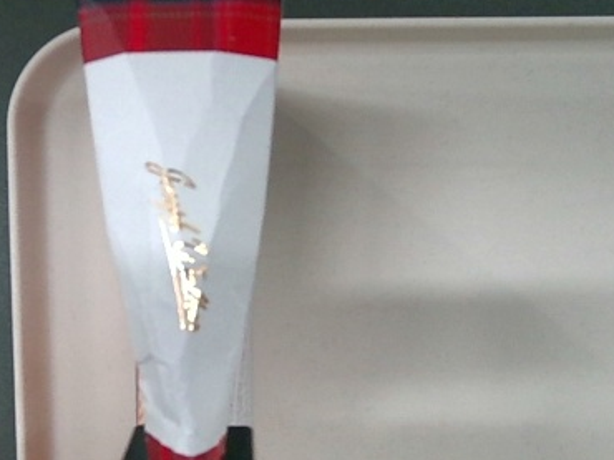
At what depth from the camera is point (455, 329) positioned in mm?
233

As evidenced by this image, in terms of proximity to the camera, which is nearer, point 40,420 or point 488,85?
point 40,420

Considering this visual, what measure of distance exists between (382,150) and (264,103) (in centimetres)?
11.6

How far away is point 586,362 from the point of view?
0.787 feet

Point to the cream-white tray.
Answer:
[495,274]

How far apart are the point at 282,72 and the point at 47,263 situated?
105 millimetres

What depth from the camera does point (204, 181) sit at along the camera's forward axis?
0.366ft

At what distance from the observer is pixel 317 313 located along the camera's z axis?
0.742 ft

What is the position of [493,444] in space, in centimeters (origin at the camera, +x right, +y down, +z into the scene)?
(6.5, 7.6, 23.5)

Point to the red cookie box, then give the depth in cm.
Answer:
(180,223), 11.0 cm

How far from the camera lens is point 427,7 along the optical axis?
0.772ft

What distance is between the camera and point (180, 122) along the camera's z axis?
0.366ft

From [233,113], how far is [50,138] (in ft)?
0.408

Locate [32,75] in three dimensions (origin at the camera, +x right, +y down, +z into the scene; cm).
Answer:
(-9.2, -5.2, 20.8)

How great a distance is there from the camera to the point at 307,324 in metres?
0.226

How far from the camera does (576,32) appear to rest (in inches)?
9.44

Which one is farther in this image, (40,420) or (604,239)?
(604,239)

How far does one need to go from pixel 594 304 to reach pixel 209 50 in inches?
7.20

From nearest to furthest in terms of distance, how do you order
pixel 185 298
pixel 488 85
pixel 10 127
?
pixel 185 298 < pixel 10 127 < pixel 488 85
